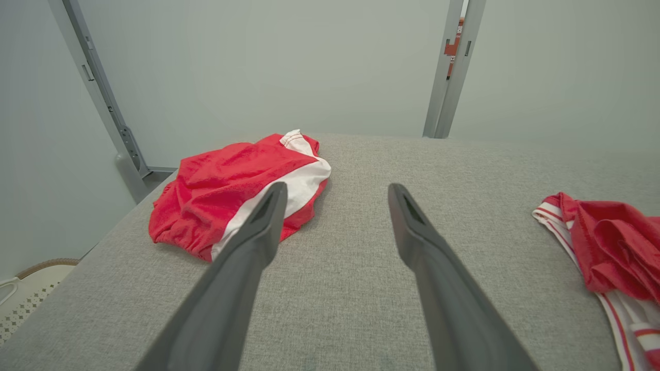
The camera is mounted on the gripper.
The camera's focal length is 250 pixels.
* **camera range to the surface at x=465, y=246:** 23 cm
* **the surface at x=366, y=26 camera distance:** 61 cm
* **sensor-to-surface at x=284, y=158 distance:** 28 cm
* **straight-line distance the surface at x=220, y=224 to the surface at x=284, y=158:** 10 cm
* **the surface at x=485, y=114 depth estimate:** 70 cm
